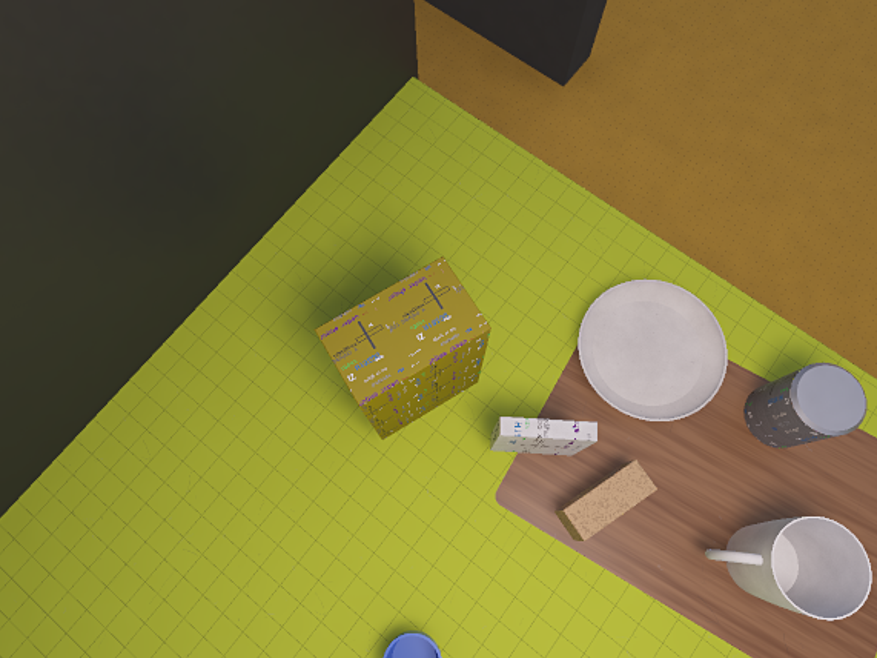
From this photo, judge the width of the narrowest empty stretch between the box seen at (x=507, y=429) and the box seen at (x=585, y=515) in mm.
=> 39 millimetres
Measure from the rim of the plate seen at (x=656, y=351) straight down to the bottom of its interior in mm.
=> 18 millimetres
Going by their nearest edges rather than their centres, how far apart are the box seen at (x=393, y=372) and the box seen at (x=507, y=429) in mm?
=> 60 millimetres
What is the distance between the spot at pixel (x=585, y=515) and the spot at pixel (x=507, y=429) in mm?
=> 135 millimetres
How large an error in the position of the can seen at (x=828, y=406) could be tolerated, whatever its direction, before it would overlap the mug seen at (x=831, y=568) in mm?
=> 81 millimetres
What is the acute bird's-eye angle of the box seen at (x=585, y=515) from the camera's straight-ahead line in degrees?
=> 58 deg
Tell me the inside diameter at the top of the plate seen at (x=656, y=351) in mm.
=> 166 millimetres
